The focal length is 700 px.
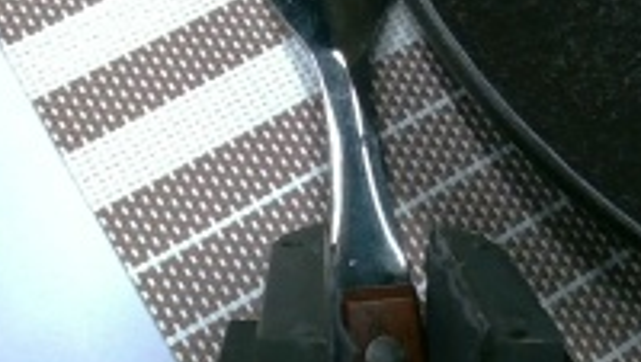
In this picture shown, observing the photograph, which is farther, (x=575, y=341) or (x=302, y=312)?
(x=575, y=341)

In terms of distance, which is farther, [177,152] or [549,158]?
[177,152]

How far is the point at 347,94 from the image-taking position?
108 millimetres

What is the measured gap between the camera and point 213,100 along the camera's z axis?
0.395 feet

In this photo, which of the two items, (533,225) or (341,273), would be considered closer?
(341,273)

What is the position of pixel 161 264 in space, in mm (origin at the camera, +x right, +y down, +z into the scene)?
(-26, 14, 112)

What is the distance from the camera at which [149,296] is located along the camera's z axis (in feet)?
0.363

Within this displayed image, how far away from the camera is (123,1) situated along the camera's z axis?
0.409ft

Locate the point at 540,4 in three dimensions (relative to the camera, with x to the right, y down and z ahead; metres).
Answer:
(0.034, -0.027, 0.109)

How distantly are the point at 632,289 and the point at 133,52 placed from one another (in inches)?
3.69

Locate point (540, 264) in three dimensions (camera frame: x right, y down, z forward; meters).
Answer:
(0.037, 0.014, 0.115)

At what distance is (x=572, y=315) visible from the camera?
0.113 metres

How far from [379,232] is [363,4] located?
3.3 cm

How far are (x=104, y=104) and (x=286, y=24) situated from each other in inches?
1.34

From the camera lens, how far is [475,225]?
0.383ft

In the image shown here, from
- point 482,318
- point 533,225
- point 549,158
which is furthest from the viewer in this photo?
point 533,225

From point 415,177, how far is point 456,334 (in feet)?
0.134

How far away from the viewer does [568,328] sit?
0.369 ft

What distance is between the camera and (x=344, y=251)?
0.093m

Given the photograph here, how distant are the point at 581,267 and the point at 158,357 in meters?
0.071

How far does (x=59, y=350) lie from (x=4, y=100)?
0.043m

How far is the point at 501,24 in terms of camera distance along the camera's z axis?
104 mm

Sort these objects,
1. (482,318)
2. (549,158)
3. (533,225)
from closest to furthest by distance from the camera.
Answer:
1. (482,318)
2. (549,158)
3. (533,225)
